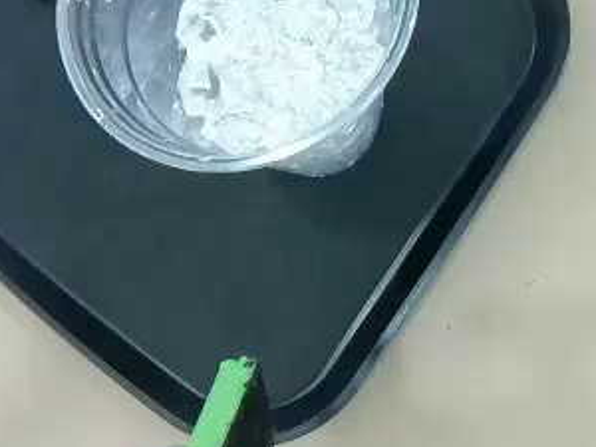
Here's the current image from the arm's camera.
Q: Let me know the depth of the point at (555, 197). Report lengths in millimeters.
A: About 283 mm
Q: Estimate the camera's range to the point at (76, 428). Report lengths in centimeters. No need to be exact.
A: About 33 cm
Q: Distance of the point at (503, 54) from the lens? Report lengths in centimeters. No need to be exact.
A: About 29 cm
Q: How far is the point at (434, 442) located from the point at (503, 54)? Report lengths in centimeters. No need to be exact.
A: About 17 cm
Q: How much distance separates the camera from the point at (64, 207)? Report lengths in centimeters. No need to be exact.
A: About 33 cm
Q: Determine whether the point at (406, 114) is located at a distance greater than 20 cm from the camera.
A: Yep
